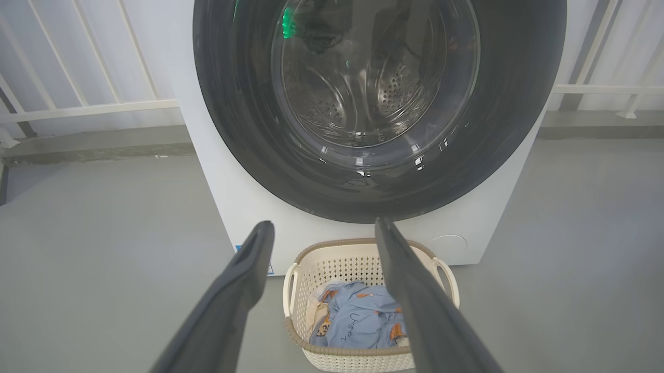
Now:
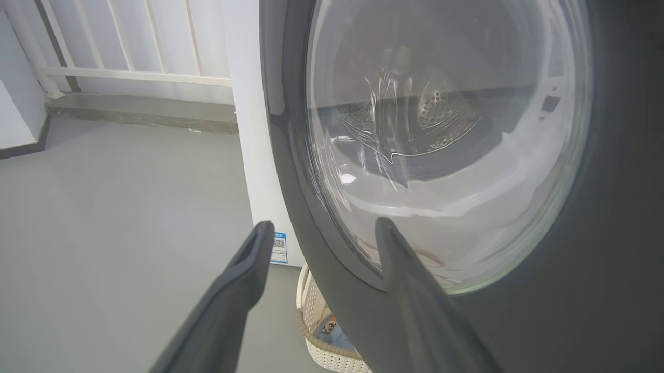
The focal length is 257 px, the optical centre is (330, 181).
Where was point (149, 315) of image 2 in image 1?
[139, 354]
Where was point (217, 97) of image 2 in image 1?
[178, 119]
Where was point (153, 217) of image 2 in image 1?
[130, 253]
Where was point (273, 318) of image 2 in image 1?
[267, 332]
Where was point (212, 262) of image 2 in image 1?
[198, 287]
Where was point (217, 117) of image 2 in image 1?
[181, 139]
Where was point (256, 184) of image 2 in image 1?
[225, 200]
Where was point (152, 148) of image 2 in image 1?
[120, 182]
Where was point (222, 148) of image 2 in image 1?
[193, 170]
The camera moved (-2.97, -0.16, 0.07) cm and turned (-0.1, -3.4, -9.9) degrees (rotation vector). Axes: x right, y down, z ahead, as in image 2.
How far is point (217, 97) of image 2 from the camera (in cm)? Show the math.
In image 1: (178, 119)
Lens distortion: small
Corrected for the turn = (178, 119) rotated by (0.1, 3.4, 9.9) degrees = (210, 97)
Shift in x = 210 - 217 = -7 px, too small to triangulate
Estimated depth ≈ 135.9 cm
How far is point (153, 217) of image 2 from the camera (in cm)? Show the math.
In image 1: (130, 253)
Lens distortion: small
Corrected for the turn = (130, 253) rotated by (0.1, 3.4, 9.9) degrees = (145, 217)
Shift in x = 145 - 153 = -8 px, too small to triangulate
Estimated depth ≈ 77.0 cm
